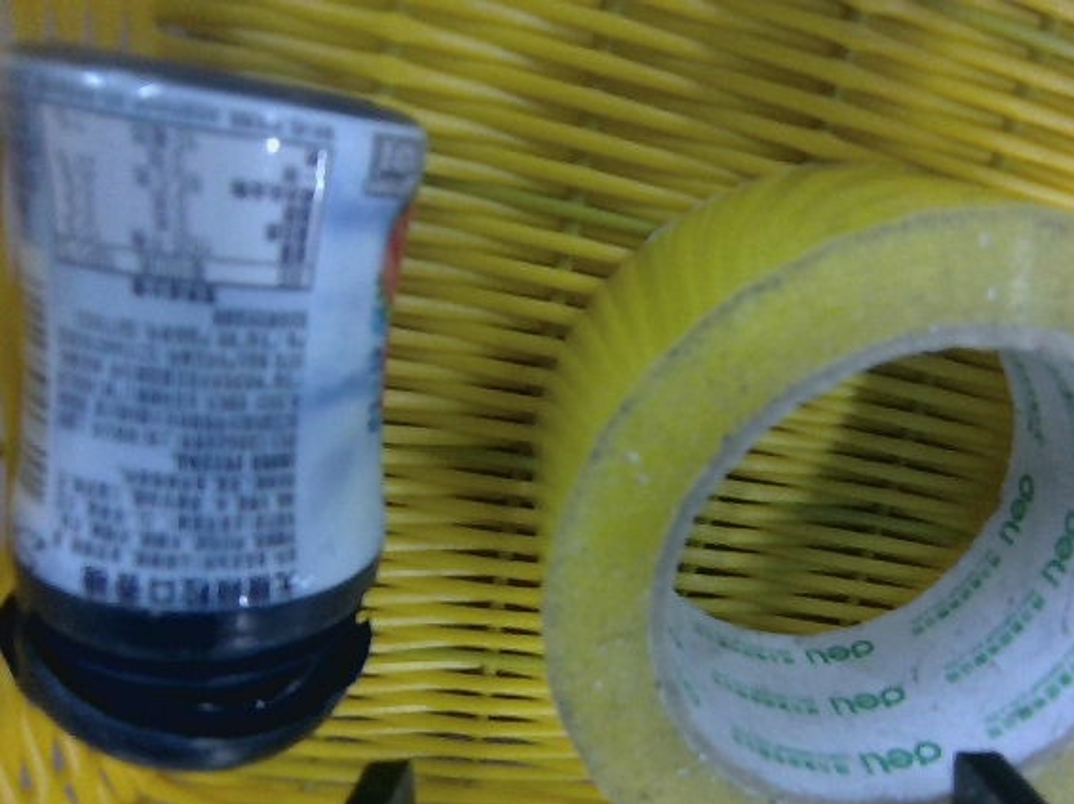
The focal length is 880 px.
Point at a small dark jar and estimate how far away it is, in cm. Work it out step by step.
Pixel: (189, 381)
Endpoints: (144, 764), (219, 72)
Span in pixels = sqrt((219 - 144)^2 + (764 - 72)^2) = 696 px
True span: about 8.6 cm
Distance from the camera = focal length * true span / span in pixels = 880 * 8.6 / 696 = 10.9 cm
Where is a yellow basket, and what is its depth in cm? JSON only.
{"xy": [571, 116], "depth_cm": 14.1}
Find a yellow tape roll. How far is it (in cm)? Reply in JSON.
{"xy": [620, 459], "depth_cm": 11.0}
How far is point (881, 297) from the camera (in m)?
0.105
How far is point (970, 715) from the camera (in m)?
0.156
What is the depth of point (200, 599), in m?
0.107
